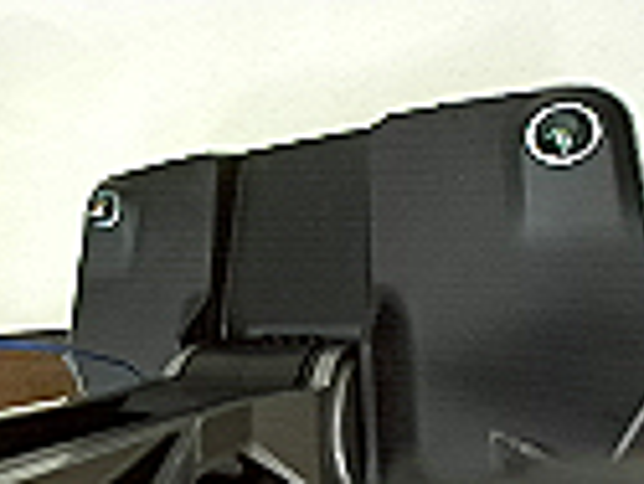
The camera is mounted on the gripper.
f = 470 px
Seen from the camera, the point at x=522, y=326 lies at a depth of 41 cm.
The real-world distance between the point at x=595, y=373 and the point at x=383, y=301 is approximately 18 cm.
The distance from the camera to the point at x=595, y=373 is 38 cm.
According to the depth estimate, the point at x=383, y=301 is 44 cm from the camera.
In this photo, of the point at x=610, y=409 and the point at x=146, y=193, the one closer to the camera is the point at x=610, y=409.
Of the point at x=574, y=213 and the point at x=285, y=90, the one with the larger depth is the point at x=285, y=90.
